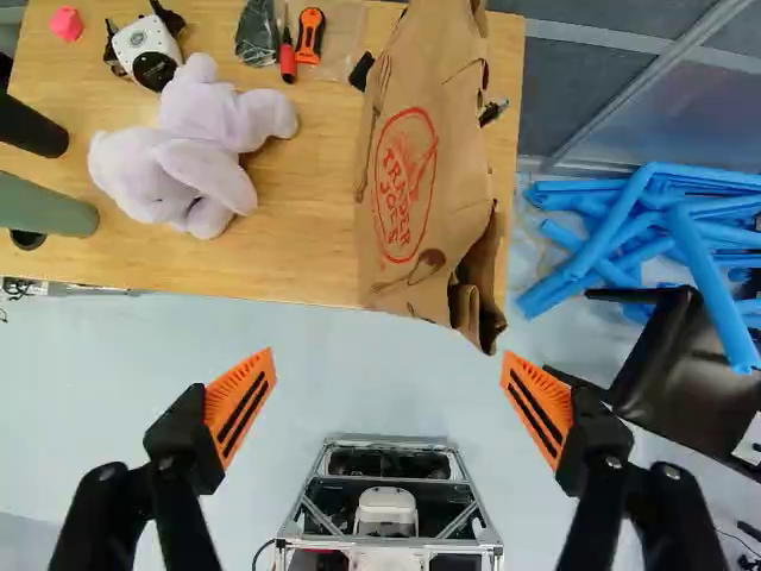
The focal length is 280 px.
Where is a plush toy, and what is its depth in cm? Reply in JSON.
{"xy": [175, 173], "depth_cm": 36.5}
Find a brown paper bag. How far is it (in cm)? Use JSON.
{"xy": [429, 220], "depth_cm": 29.9}
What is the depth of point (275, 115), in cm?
48.4
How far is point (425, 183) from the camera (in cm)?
31.0
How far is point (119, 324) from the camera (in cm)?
120.9
